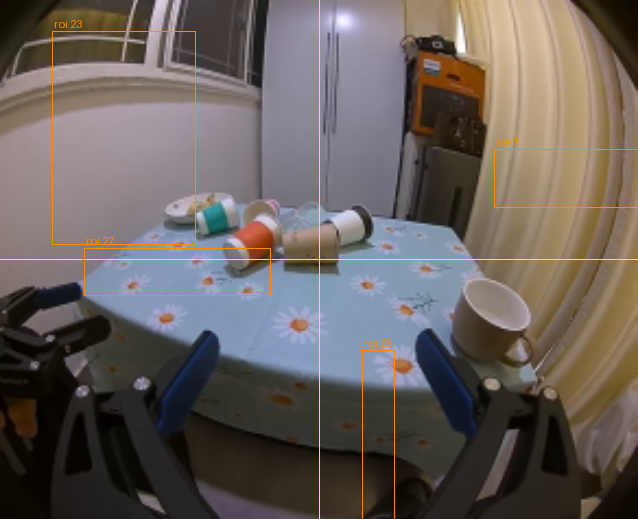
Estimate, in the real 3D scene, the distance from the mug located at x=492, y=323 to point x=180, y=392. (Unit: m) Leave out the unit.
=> 0.266
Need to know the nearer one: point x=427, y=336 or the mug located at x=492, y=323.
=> point x=427, y=336
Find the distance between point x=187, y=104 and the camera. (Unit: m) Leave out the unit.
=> 0.829
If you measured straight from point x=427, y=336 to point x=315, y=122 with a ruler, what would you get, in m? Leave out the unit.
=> 1.720
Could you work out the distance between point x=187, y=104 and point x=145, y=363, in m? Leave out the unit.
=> 1.078
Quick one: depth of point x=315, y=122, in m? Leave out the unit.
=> 1.486
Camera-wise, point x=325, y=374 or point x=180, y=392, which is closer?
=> point x=180, y=392
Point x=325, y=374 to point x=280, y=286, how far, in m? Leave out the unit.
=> 0.167
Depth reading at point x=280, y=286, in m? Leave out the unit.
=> 0.367
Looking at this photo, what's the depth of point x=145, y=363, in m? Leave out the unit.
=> 0.316
